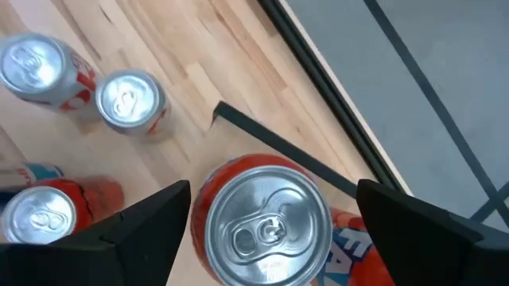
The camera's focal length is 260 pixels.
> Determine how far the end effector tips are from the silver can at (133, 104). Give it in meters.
0.184 meters.
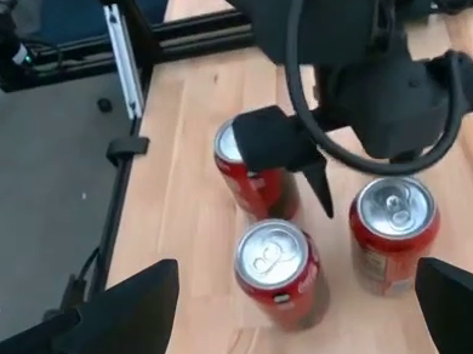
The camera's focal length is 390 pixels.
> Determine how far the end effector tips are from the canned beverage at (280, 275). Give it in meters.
0.169 meters.
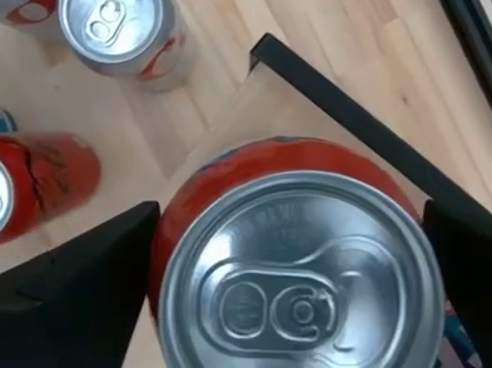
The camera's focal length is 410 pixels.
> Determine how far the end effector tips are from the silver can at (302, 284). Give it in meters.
0.032 meters.
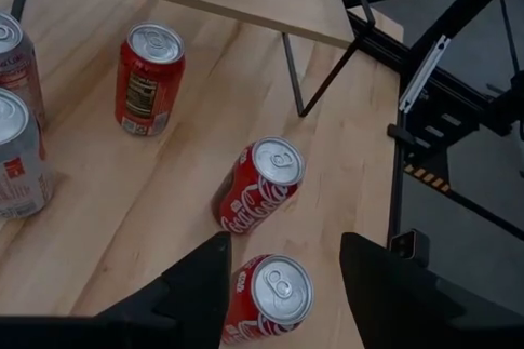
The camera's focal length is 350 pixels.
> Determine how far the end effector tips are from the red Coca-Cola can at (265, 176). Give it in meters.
0.212 meters.
